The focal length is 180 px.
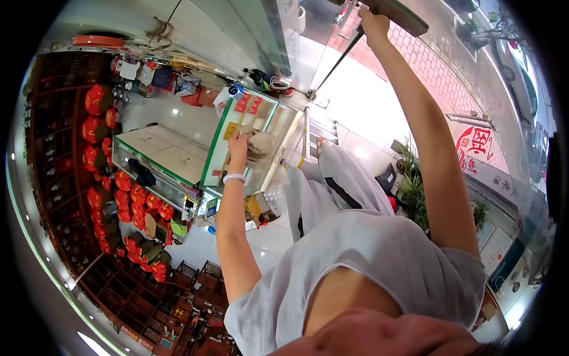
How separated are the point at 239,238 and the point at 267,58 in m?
1.643

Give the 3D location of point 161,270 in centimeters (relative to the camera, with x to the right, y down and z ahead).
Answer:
(-229.0, 173.5, 252.4)

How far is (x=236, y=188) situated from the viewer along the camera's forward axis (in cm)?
43.5

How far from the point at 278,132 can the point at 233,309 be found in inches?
63.74

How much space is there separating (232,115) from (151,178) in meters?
1.058

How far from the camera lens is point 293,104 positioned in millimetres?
2037

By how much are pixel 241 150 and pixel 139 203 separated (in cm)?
280.1

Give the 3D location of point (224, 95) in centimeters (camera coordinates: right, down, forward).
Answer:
(-64.7, -89.4, 177.6)

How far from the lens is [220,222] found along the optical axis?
1.251 ft

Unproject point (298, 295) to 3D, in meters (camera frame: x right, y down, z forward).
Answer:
(0.021, 0.163, 0.213)

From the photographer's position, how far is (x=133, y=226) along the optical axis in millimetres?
2256

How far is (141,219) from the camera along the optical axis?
7.731ft

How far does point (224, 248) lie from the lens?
0.337 meters

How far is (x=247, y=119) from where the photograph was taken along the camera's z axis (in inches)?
56.06

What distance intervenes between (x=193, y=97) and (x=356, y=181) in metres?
2.184

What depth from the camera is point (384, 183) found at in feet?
6.823

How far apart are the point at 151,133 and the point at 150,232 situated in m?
1.593

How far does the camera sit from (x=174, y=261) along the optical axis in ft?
9.159
